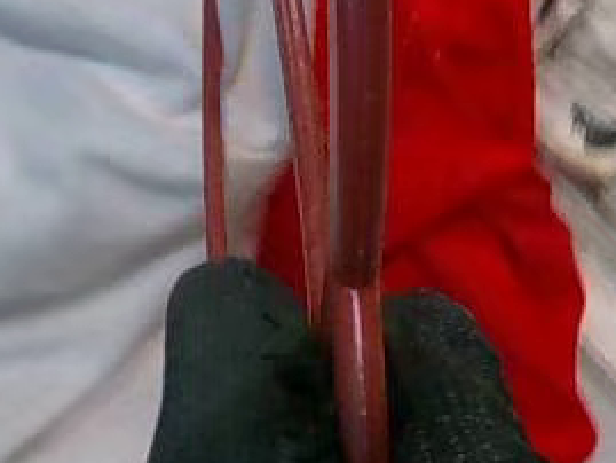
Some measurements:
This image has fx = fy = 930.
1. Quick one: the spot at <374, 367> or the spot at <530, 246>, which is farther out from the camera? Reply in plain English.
The spot at <530, 246>, it's more distant.
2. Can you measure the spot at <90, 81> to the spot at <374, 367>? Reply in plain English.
Estimated: 161 millimetres.
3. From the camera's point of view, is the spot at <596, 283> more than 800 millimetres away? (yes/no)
No
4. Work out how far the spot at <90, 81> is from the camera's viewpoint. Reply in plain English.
215 millimetres or so.
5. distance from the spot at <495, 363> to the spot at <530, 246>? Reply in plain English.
It's about 244 millimetres.
